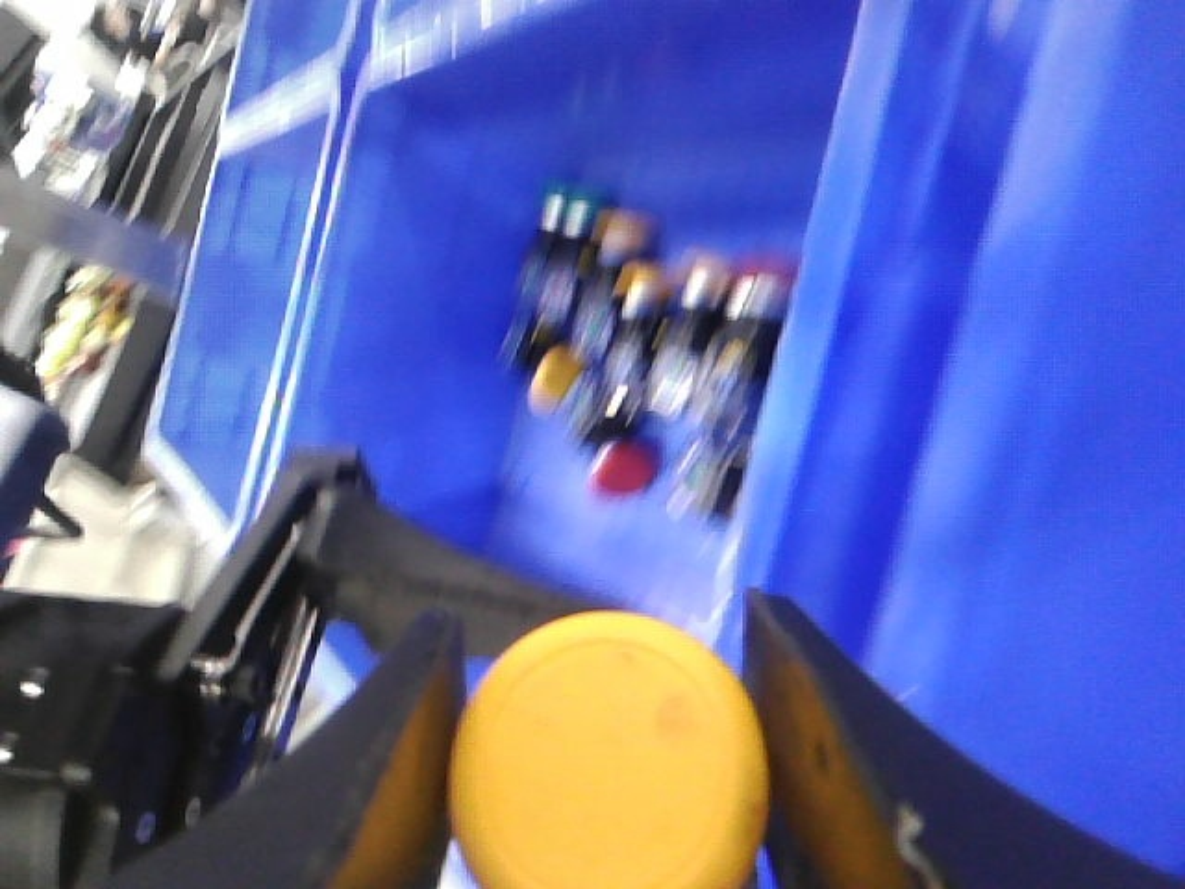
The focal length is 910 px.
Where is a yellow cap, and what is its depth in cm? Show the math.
Position in the image: (611, 751)
Edges: (454, 750), (763, 750)
Size in pixels = 763 - 454 = 309 px
True size ≈ 3.2 cm
Distance = focal length · true size / size in pixels = 910 · 3.2 / 309 = 9.4 cm
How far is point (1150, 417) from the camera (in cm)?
20.6
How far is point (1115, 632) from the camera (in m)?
0.21
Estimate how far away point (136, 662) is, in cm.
18.3
